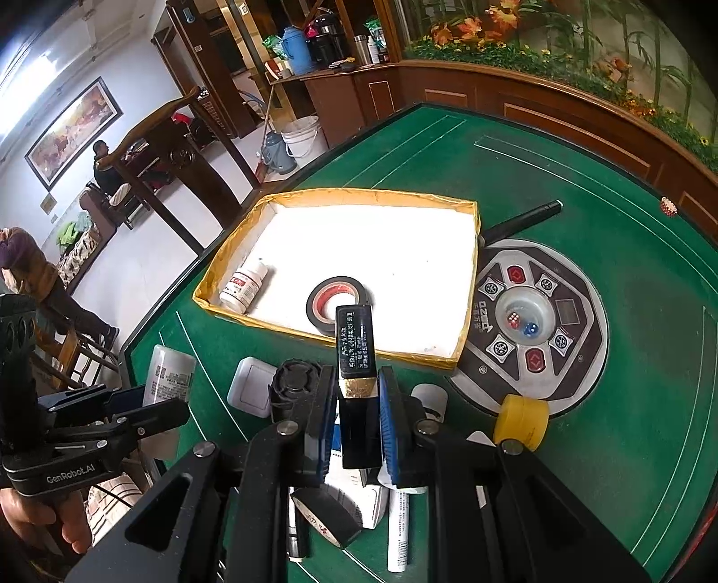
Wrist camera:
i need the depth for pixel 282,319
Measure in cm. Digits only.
28.7
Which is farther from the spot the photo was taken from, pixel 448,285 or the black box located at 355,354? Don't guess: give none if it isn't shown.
pixel 448,285
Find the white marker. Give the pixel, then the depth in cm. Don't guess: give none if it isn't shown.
400,529, 14.9 cm
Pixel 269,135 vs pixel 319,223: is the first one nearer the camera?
No.
